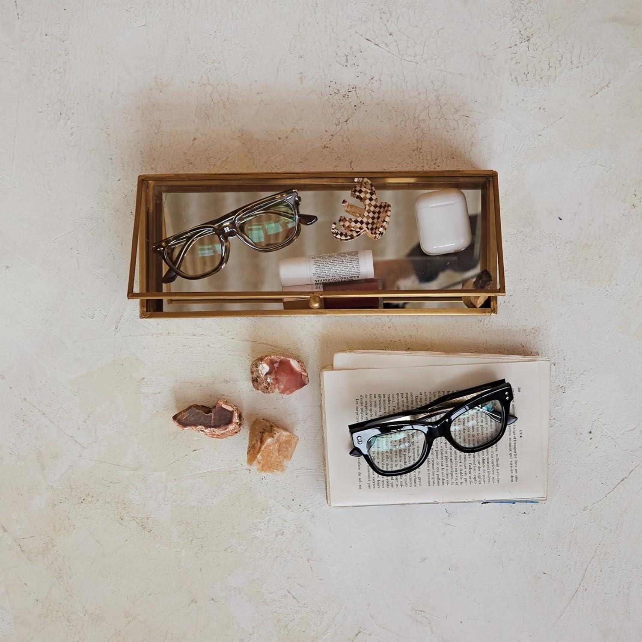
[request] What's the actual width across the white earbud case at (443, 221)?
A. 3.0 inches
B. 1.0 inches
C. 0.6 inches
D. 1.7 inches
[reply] D
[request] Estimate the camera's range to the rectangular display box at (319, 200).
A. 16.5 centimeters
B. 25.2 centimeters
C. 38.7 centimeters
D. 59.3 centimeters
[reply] D
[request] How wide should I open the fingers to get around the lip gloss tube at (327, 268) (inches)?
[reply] 0.9 inches
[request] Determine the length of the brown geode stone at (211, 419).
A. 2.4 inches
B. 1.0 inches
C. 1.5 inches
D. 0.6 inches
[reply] A
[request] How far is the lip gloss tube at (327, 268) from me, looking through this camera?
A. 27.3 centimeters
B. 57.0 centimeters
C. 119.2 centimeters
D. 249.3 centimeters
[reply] B
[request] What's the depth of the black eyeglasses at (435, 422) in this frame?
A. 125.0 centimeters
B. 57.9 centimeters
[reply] B
